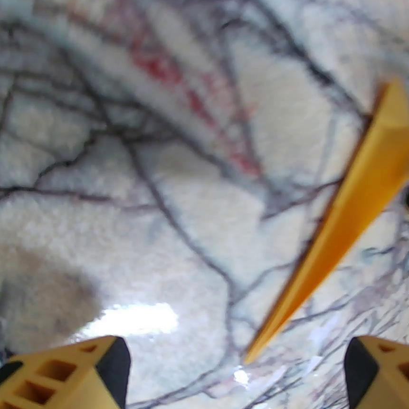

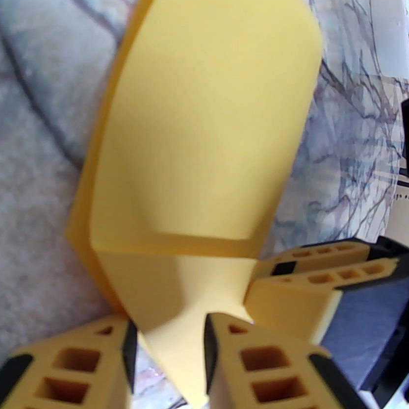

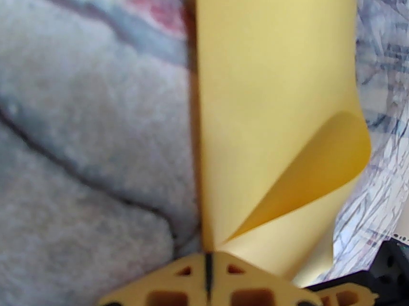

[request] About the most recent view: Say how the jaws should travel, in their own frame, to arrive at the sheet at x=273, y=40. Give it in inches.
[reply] Head 1 inch to the right, 2 inches up and 1 inch forward.
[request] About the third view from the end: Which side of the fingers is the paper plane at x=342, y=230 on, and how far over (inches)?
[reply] I'd say 3 inches to the right.
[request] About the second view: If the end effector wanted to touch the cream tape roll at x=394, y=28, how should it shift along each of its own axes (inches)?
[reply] The fingertips need to go 9 inches to the right, 4 inches up and 7 inches forward.
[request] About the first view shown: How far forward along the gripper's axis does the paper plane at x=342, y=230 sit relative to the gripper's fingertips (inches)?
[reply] Estimated 3 inches.
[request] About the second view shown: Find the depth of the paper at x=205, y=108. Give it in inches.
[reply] Looks like 4 inches.
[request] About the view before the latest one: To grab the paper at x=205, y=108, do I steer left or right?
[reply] Right, judging by the image.
